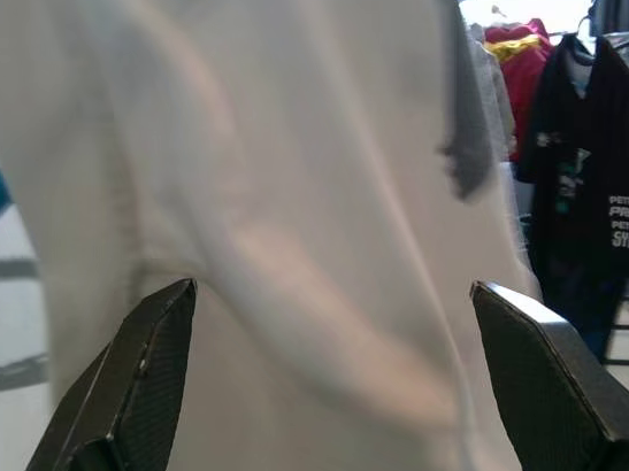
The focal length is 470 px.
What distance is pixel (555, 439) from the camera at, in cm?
7.8 cm.
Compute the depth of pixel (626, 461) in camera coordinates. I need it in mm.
67 mm.
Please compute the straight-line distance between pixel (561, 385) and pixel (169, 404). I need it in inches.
2.7 in.
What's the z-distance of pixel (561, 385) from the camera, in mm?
78 mm.
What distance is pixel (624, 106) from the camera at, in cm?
80.7 cm.
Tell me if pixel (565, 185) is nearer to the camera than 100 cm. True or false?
True.
